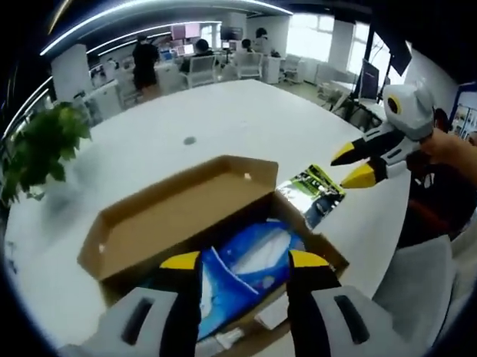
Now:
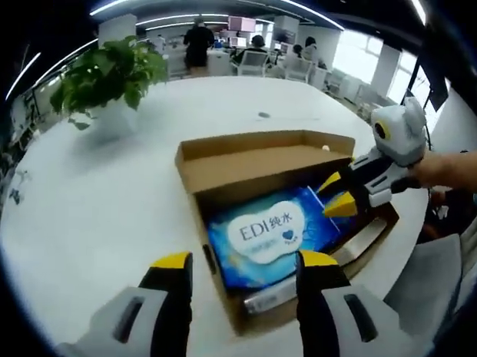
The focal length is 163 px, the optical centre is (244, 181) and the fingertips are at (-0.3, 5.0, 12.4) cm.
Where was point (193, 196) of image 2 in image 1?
[101, 284]
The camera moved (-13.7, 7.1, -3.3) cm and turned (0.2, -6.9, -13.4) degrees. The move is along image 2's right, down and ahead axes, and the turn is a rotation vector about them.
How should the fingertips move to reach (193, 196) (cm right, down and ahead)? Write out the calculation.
Match in image 1: (101, 284)
Lens distortion: too large to triangulate
Depth by eye ≈ 17.0 cm
Right of the camera ≈ -5.6 cm
Down from the camera ≈ 1.7 cm
From the fingertips = (right, down, depth) - fingertips = (-5.6, 1.7, 17.0) - (-0.3, 5.0, 12.4) = (-5.3, -3.3, 4.6) cm
Is that point where the fingertips would close? no
